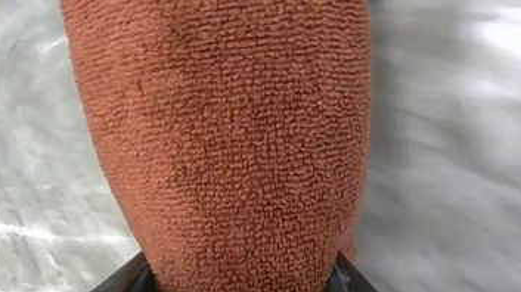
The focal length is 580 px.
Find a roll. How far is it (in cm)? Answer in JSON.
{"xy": [210, 56], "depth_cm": 10.6}
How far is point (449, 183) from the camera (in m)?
0.166
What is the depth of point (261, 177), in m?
0.111
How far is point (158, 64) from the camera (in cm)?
10.6
